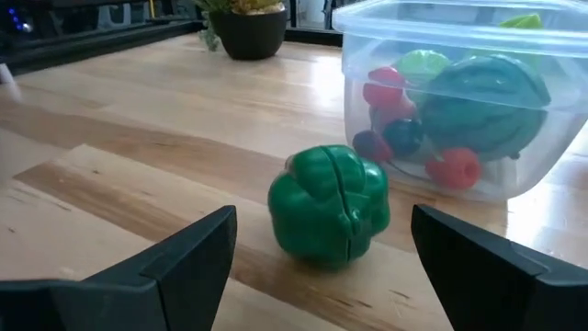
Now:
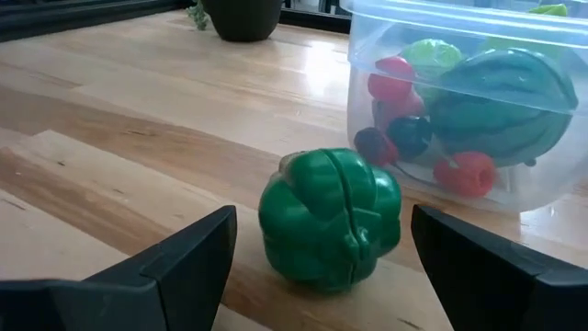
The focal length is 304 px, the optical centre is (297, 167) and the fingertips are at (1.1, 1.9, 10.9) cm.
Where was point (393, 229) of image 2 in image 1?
[382, 210]
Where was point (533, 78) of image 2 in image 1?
[508, 80]
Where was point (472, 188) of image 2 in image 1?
[459, 180]
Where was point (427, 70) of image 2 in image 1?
[418, 77]
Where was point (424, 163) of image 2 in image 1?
[418, 161]
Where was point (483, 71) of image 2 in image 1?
[464, 75]
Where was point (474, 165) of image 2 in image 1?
[459, 158]
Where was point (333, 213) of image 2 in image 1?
[328, 196]
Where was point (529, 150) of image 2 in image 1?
[510, 144]
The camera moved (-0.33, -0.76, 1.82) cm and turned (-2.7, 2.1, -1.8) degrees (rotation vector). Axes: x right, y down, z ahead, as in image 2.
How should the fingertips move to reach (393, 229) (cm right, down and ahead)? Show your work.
In image 1: (382, 210)
Lens distortion: small
Without the rotation = (382, 210) rotated by (2.7, -2.1, 1.8) degrees = (369, 198)
Shift in y = 198 − 229 = -31 px
Pixels from centre = 198 − 167 = 31 px
Depth = (focal length × move down − pixels from centre × move ahead) ÷ shift = (304 × (-0.76) − 31 × 1.82) ÷ (-31) = (-231.04 − 56.42) ÷ (-31) = -287.46 ÷ (-31) = 9.3 cm
Right of the camera = (x − centre x) × depth ÷ focal length = (393 − 297) × 9.3 ÷ 304 = 2.9 cm
Down from the camera = (y − centre y) × depth ÷ focal length = (229 − 167) × 9.3 ÷ 304 = 1.9 cm
From the fingertips = (right, down, depth) − fingertips = (2.9, 1.9, 9.3) − (1.1, 1.9, 10.9) = (1.8, 0.0, -1.6) cm
Is that point where the fingertips would close? yes
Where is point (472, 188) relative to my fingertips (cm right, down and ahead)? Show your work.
In image 1: (459, 180)
Lens distortion: small
Without the rotation = (459, 180) rotated by (2.7, -2.1, 1.8) degrees = (445, 170)
Shift in x = 445 − 472 = -27 px
Pixels from centre = 445 − 297 = 148 px
Depth = (focal length × move right − pixels from centre × move ahead) ÷ shift = (304 × (-0.33) − 148 × 1.82) ÷ (-27) = (-100.32 − 269.36) ÷ (-27) = -369.68 ÷ (-27) = 13.7 cm
Right of the camera = (x − centre x) × depth ÷ focal length = (472 − 297) × 13.7 ÷ 304 = 7.9 cm
Down from the camera = (y − centre y) × depth ÷ focal length = (188 − 167) × 13.7 ÷ 304 = 0.9 cm
From the fingertips = (right, down, depth) − fingertips = (7.9, 0.9, 13.7) − (1.1, 1.9, 10.9) = (6.8, -1.0, 2.8) cm
Is that point where the fingertips would close? no
